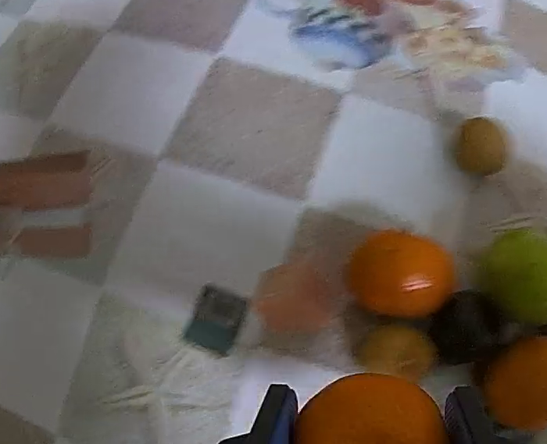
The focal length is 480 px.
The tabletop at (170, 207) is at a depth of 201 mm.
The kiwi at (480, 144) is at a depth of 193 mm.
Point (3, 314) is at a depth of 185 mm.
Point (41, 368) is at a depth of 177 mm.
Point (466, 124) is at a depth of 198 mm.
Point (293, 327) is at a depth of 183 mm.
